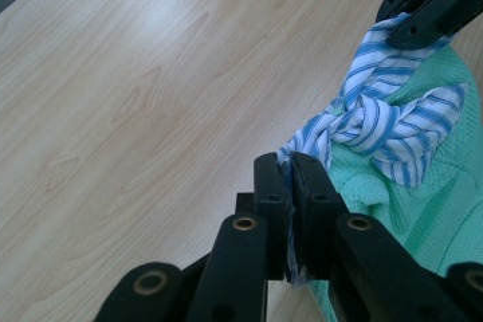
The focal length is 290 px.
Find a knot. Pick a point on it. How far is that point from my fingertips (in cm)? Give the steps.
Where the fingertips would meet: pixel (281, 177), depth ~ 11.2 cm
Knot: pixel (373, 124), depth ~ 10.0 cm
Ahead = object depth - fingertip depth = 10.0 - 11.2 = -1.2 cm
Right of the fingertips ~ 3.1 cm
Down from the fingertips ~ -1.9 cm
Distance = sqrt(ahead**2 + right**2 + down**2) = sqrt((-1.2)**2 + 3.1**2 + (-1.9)**2) = 3.8 cm
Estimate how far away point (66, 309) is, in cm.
18.0
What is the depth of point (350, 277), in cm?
6.1
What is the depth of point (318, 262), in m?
0.08
